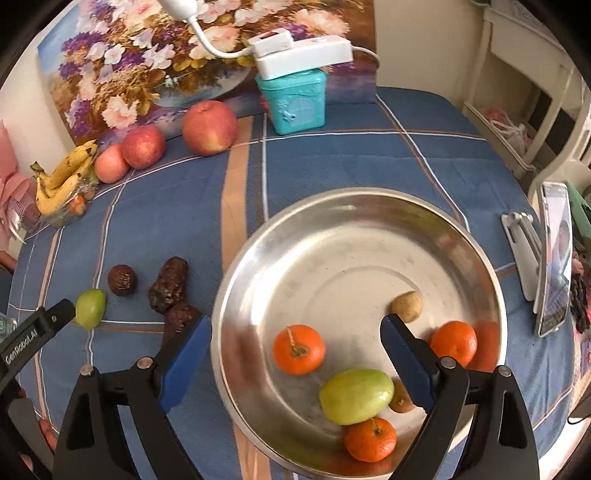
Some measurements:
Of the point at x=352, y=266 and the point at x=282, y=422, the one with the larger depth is the point at x=352, y=266.
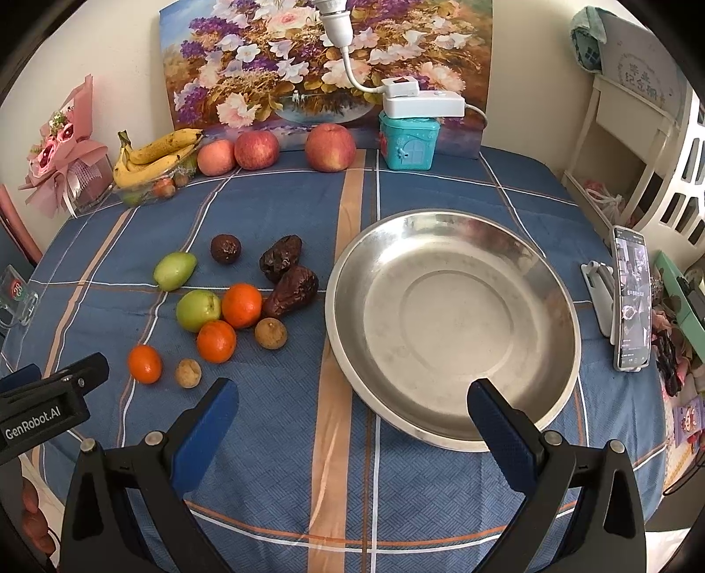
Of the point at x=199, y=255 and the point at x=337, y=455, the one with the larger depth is the point at x=199, y=255.
